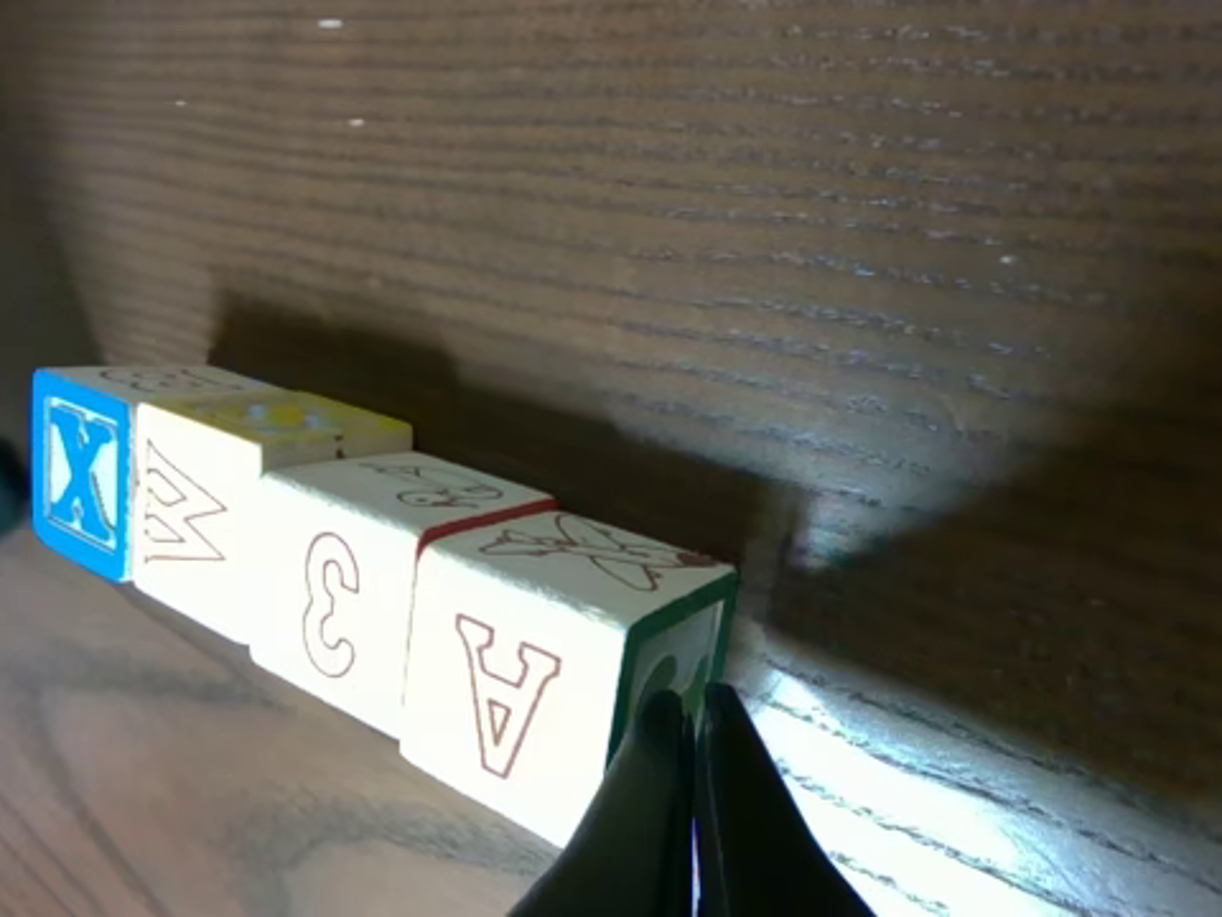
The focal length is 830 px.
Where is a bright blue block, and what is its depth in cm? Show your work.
Position in the image: (82, 419)
Edges: (80, 563), (83, 385)
Span in the image = √((83 − 80)² + (563 − 385)²) = 178 px
True span ≈ 3.0 cm
Distance = focal length × true span ÷ span in the image = 830 × 3.0 ÷ 178 = 14.0 cm
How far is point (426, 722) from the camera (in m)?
0.100
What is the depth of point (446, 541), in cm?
10.1
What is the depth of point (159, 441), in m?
0.122
